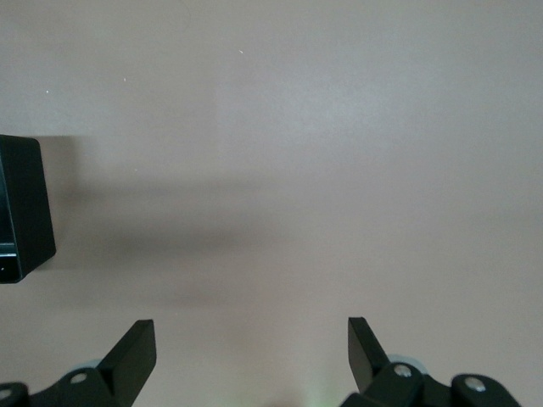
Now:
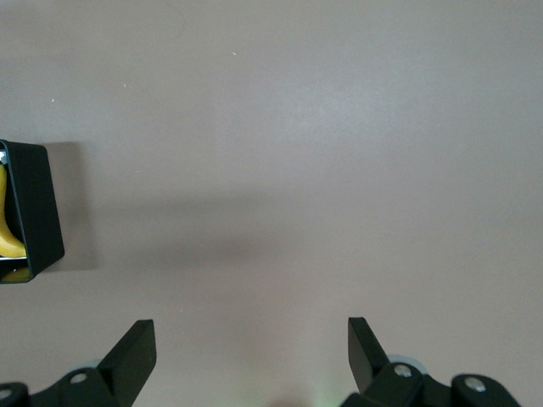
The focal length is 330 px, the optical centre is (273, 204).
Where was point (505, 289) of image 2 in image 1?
[501, 299]
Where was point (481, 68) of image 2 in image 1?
[491, 79]
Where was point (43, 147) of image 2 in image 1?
[36, 140]
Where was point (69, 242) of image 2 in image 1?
[60, 241]
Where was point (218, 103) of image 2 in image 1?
[222, 103]
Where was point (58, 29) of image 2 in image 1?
[54, 16]
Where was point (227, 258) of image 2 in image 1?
[226, 261]
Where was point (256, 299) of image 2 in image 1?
[254, 303]
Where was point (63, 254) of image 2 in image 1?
[54, 253]
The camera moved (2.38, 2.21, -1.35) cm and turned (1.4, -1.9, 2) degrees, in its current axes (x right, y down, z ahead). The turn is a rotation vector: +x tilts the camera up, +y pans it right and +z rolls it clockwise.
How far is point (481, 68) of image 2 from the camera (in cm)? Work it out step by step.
Match in image 1: (491, 79)
Lens distortion: small
With the camera's turn undone = (491, 79) rotated by (-1.4, 1.9, -2) degrees = (500, 78)
Disparity in x = 500 - 481 = 19 px
Pixels from centre = 500 - 273 = 227 px
Depth = (focal length * move right - pixels from centre * move ahead) / disparity = (330 * 2.38 - 227 * (-1.35)) / 19 = (785.4 - (-306.45)) / 19 = 1091.85 / 19 = 57.5 cm
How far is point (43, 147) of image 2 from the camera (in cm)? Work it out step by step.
Match in image 1: (36, 140)
Lens distortion: small
With the camera's turn undone = (36, 140) rotated by (-1.4, 1.9, -2) degrees = (51, 158)
Disparity in y = 158 - 147 = 11 px
Pixels from centre = 158 - 204 = -46 px
Depth = (focal length * move down - pixels from centre * move ahead) / disparity = (330 * 2.21 - (-46) * (-1.35)) / 11 = (729.3 - 62.1) / 11 = 667.2 / 11 = 60.7 cm
